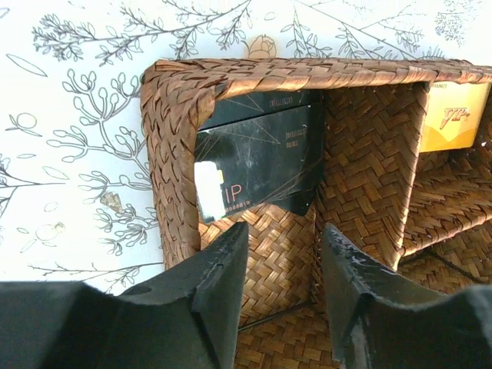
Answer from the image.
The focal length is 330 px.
Input: How far must the jaws travel forward to reach the level of the black card at column 257, row 153?
1: 0.03 m 2: 0.05 m
Output: 2
Input: Must the jaws be moved left so they line up with the black card at column 257, row 153?
1: No 2: Yes
Output: 2
